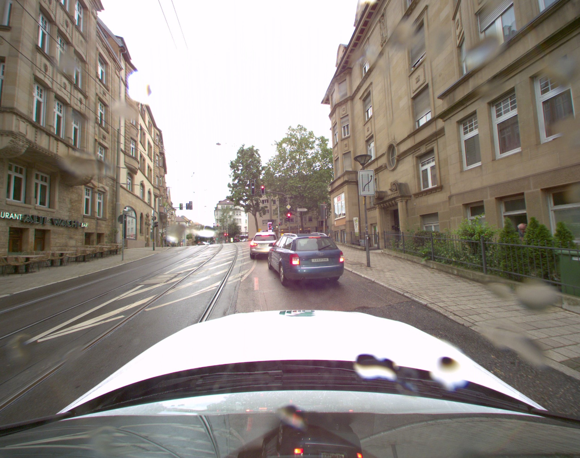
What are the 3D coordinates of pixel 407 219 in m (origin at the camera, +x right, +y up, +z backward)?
(6.46, 0.44, -12.34)

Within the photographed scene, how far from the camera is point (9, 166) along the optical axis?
9646 mm

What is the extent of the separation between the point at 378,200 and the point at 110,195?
21.0 m

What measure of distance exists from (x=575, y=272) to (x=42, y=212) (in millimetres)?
19796

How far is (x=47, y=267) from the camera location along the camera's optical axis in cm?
1095

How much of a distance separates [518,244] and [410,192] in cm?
806

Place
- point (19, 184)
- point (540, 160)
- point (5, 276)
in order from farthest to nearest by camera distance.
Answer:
point (19, 184) → point (5, 276) → point (540, 160)

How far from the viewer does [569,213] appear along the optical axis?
5.54 meters

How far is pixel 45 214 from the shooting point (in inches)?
453

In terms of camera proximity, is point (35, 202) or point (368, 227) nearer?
point (35, 202)

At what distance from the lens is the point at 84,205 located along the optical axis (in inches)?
587

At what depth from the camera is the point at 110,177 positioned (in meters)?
17.8

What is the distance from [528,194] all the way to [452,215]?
8.12ft

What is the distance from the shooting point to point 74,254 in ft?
39.9

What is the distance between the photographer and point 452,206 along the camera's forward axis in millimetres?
8547

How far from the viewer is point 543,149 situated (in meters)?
5.85

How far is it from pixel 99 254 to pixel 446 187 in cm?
2235

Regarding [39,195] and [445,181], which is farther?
[39,195]

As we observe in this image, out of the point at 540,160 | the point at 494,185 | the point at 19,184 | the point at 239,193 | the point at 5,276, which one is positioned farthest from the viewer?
the point at 239,193

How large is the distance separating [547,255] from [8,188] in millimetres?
18898

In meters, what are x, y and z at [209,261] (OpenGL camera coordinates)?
(-4.53, -1.79, -11.65)

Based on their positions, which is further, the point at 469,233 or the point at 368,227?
the point at 368,227

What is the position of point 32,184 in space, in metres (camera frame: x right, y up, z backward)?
(-13.10, 2.14, -10.87)
